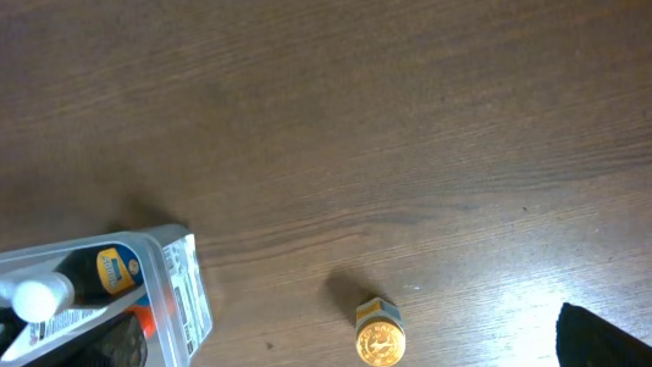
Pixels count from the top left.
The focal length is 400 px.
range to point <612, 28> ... 32.6 cm.
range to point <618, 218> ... 33.8 cm.
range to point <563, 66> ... 33.1 cm.
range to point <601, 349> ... 7.4 cm.
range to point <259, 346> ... 37.4 cm.
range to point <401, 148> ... 34.8 cm.
